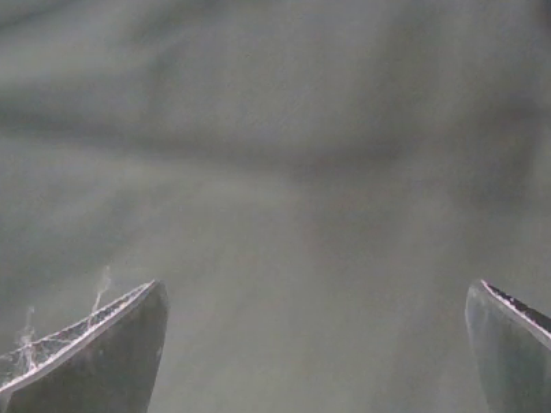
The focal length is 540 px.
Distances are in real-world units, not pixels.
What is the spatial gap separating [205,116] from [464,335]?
14.4 centimetres

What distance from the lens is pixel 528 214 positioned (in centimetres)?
20.4

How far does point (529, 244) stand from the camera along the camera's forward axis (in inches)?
8.13

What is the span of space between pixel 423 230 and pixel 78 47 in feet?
0.544

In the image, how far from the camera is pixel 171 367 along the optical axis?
10.21 inches

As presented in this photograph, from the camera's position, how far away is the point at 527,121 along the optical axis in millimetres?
198

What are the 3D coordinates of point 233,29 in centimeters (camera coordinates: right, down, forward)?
(-1.7, -7.1, 21.9)

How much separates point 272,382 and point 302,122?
12.0 cm

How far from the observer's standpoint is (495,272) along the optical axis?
0.696 ft

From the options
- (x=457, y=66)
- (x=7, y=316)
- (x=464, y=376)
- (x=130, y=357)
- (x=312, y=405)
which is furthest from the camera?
(x=7, y=316)

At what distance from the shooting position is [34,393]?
8.5 cm

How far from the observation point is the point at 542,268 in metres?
0.207

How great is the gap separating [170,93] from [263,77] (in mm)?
41

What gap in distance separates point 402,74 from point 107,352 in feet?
0.493

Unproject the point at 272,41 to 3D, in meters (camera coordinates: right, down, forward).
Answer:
(-0.001, -0.066, 0.216)

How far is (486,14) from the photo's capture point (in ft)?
0.637

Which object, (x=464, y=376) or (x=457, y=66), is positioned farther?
(x=464, y=376)

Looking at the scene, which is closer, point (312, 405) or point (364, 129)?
point (364, 129)

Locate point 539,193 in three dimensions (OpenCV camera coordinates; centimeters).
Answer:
(10.4, -0.5, 20.2)

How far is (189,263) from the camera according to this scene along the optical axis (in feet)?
0.806

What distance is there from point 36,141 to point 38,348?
0.172 meters

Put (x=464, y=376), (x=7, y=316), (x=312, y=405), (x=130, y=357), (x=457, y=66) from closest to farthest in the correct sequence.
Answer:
1. (x=130, y=357)
2. (x=457, y=66)
3. (x=464, y=376)
4. (x=312, y=405)
5. (x=7, y=316)

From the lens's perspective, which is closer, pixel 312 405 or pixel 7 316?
pixel 312 405
